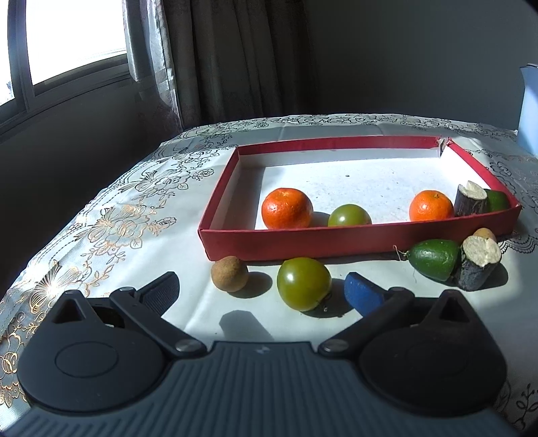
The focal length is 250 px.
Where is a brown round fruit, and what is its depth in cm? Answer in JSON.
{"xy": [228, 272], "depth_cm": 16.5}
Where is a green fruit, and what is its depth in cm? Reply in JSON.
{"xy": [303, 279], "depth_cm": 14.3}
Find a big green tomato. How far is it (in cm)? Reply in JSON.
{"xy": [350, 214], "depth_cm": 18.1}
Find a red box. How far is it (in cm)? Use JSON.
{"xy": [249, 244], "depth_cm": 18.5}
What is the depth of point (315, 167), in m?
0.318
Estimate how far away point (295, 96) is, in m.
1.088
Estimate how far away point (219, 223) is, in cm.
23.2
